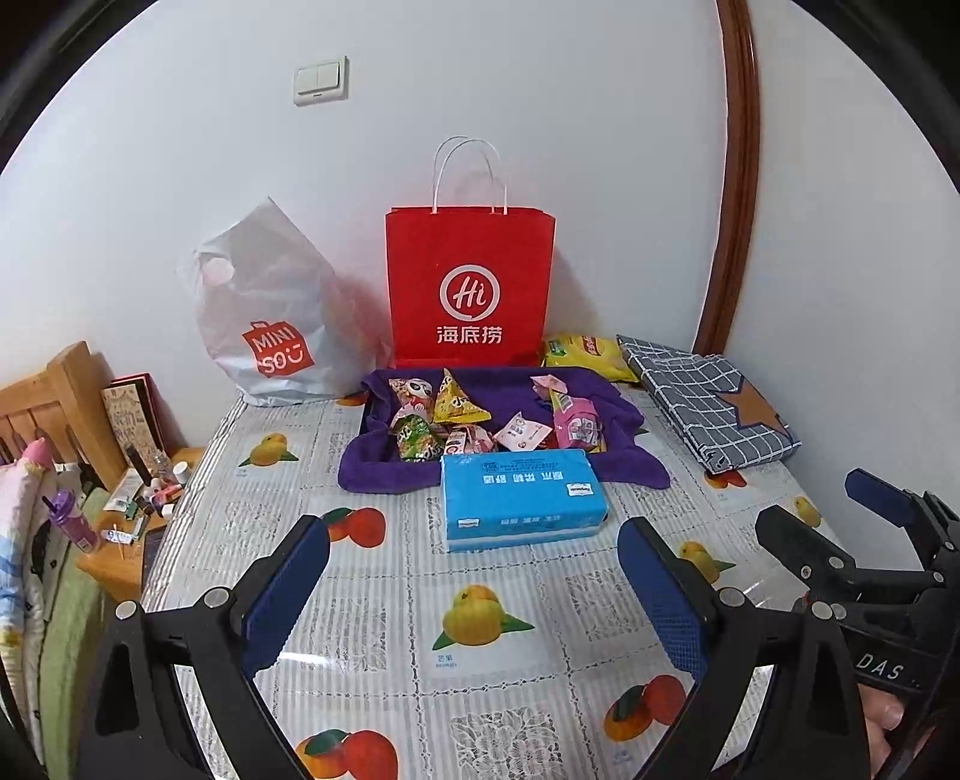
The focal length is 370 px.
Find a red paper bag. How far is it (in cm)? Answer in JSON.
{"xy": [468, 272], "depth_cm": 47.8}
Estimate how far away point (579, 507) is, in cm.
32.6
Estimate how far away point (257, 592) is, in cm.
6.8
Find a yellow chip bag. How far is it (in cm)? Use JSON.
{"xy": [451, 410], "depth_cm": 43.9}
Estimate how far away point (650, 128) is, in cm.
46.2
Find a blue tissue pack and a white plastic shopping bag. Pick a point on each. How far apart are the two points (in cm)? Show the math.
Blue tissue pack: at (501, 499), depth ≈ 32.8 cm
White plastic shopping bag: at (275, 312), depth ≈ 41.3 cm
Offset in the image plane ≈ 35.1 cm
Depth offset = 41.3 - 32.8 = 8.5 cm
Distance = √(offset in the image plane² + depth offset²) = √(35.1² + 8.5²) = 36.1 cm
